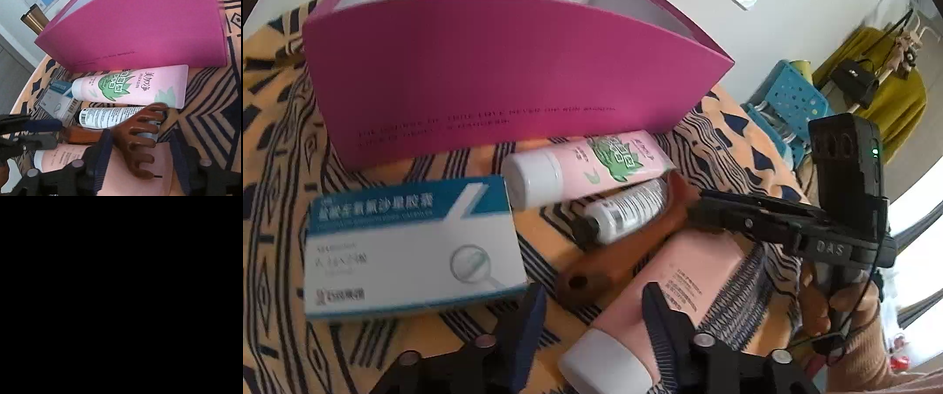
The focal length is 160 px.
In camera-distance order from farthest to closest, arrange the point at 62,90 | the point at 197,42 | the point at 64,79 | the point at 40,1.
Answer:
the point at 40,1 > the point at 64,79 > the point at 62,90 > the point at 197,42

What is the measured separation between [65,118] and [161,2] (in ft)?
0.594

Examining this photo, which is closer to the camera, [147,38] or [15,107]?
[147,38]

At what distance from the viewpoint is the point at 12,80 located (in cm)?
122.9

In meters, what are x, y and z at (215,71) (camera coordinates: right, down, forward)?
(0.091, -0.025, 0.128)

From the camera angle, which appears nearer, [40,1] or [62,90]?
[62,90]

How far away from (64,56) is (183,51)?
19.4cm

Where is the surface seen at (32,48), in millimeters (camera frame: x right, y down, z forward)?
(-776, -411, 1151)

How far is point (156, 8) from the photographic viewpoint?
0.103 meters

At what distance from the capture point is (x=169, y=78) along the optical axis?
5.60 inches

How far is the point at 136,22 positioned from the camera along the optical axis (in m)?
0.125

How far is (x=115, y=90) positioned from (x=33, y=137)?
107 mm

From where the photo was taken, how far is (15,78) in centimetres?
125.2

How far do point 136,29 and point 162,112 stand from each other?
0.080 meters

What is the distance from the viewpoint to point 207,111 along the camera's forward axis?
0.377ft

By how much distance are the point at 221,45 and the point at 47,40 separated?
0.237 meters

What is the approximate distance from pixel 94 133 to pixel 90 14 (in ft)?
0.394

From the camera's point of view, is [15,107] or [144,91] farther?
[15,107]

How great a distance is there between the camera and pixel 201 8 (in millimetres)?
86

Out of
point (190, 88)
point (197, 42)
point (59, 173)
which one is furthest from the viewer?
point (190, 88)

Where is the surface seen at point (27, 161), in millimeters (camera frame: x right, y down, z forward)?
(-173, 114, 233)

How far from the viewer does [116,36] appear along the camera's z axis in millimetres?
155

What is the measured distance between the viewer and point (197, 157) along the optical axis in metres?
0.075
